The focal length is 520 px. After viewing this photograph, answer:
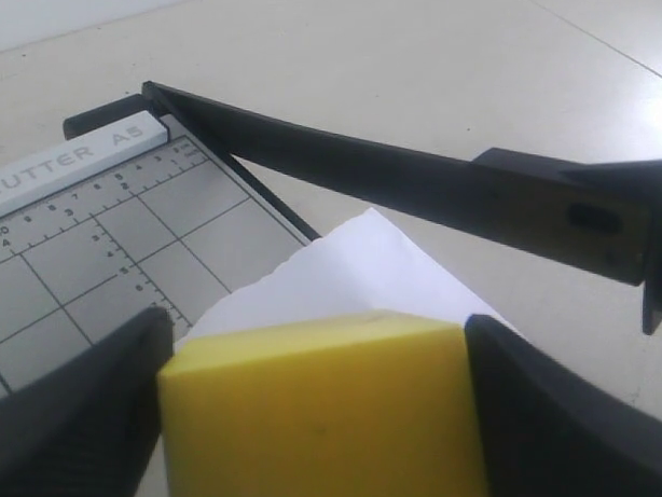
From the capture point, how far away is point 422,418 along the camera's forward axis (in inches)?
3.89

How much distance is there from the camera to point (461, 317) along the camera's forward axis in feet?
0.746

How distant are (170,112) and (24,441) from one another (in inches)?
8.85

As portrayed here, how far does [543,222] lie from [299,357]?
0.279 feet

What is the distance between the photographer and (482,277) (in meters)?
0.286

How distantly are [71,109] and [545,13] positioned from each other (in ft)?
1.379

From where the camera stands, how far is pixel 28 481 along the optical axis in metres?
0.060

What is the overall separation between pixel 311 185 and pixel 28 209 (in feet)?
0.477

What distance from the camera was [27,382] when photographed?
0.175 meters

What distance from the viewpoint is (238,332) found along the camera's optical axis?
17.9cm

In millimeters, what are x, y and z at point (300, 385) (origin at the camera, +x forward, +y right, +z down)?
(95, -6, 25)

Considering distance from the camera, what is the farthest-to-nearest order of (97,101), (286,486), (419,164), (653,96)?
(653,96), (97,101), (419,164), (286,486)

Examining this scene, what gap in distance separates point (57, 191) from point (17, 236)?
27 mm

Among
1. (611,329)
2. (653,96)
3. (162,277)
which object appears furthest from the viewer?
(653,96)

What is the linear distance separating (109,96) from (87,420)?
286 mm

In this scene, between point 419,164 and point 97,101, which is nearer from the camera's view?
point 419,164

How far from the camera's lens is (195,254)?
8.50 inches

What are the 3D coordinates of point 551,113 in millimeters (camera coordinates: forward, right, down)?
(390, 164, -101)

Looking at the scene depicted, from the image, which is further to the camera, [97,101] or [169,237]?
[97,101]

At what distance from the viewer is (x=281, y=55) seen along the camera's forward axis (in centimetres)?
37.4

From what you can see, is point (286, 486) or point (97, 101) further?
point (97, 101)

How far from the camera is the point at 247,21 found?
15.50 inches

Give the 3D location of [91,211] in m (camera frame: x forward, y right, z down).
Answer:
(0.218, -0.101, -0.016)
